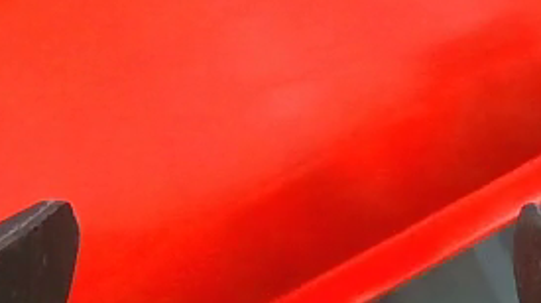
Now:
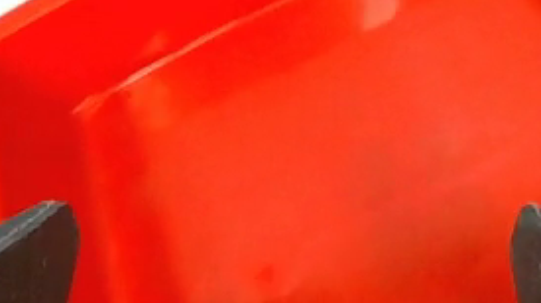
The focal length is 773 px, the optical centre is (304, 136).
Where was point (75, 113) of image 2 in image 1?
out of view
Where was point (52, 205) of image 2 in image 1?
on the gripper
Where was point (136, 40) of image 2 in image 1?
out of view
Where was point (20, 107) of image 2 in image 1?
out of view
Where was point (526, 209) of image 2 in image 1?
on the gripper
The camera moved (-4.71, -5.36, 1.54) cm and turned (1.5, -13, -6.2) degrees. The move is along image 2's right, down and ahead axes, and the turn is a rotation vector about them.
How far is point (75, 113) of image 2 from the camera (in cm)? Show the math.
Match in image 1: out of view, so can't triangulate
Depth by eye ~ 42.3 cm
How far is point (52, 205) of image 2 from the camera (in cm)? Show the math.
Match in image 1: it moves with the camera, so can't triangulate
Depth by eye ~ 14.3 cm
